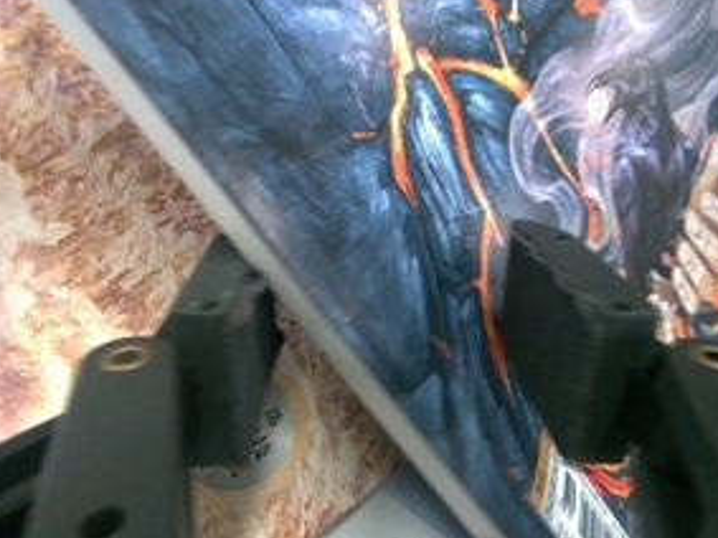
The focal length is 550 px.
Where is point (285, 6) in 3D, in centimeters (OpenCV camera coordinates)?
(-1.2, -4.4, 9.2)

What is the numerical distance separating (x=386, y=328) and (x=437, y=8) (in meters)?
0.056

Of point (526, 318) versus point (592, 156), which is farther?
point (592, 156)

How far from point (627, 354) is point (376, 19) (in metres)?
0.068

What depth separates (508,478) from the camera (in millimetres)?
101

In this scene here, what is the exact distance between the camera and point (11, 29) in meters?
0.136

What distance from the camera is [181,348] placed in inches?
2.78

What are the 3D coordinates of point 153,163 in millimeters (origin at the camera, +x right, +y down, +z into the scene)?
(-49, -25, 130)

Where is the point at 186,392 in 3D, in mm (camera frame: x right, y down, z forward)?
(-23, 16, 72)

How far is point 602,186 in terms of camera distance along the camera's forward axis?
0.368ft

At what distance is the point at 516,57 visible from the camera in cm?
10.3

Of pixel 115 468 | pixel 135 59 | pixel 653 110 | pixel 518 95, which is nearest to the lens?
pixel 115 468

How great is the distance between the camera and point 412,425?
92mm

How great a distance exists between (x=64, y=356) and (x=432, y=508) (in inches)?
3.15

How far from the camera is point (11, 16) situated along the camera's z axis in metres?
0.138

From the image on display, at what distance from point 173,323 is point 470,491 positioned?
2.35 inches

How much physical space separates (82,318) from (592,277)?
0.093m

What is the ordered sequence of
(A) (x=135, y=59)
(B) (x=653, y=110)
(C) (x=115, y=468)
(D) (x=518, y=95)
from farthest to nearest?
(B) (x=653, y=110)
(D) (x=518, y=95)
(A) (x=135, y=59)
(C) (x=115, y=468)

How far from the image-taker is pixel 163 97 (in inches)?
3.08

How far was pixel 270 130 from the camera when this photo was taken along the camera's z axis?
8.7 cm

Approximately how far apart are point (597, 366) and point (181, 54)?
2.83 inches

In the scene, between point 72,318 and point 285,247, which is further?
point 72,318

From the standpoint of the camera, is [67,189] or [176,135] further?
[67,189]
